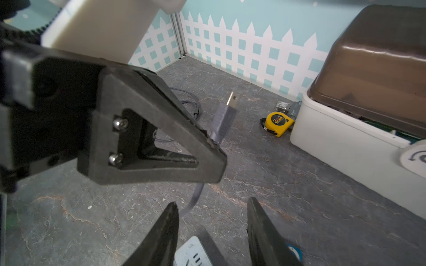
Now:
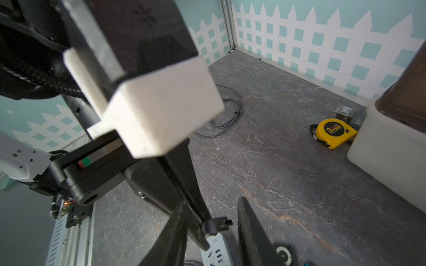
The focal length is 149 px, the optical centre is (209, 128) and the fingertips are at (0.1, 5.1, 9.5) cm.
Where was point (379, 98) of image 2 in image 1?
[308, 89]
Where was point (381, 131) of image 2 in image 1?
[313, 114]
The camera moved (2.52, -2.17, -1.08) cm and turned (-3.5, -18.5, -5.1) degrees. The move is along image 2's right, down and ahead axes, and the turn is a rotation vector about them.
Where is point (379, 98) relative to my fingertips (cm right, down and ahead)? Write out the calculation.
Match in image 1: (308, 89)
Lens distortion: small
Corrected for the turn = (308, 89) rotated by (3.5, 18.5, 5.1) degrees = (410, 78)
Parallax in x = 410 - 379 = 31 px
Pixels from centre = 410 - 209 = 201 px
Depth = (focal length × move right - pixels from centre × move ahead) / parallax = (149 × 2.52 - 201 × (-1.08)) / 31 = (375.48 - (-217.08)) / 31 = 592.56 / 31 = 19.1 cm
Right of the camera ≈ 21.8 cm
Down from the camera ≈ -3.6 cm
Offset = (right, down, depth) - fingertips = (21.8, -3.6, 19.1) - (0.1, 5.1, 9.5) = (21.7, -8.7, 9.6) cm
Would the fingertips close on that exact spot? no
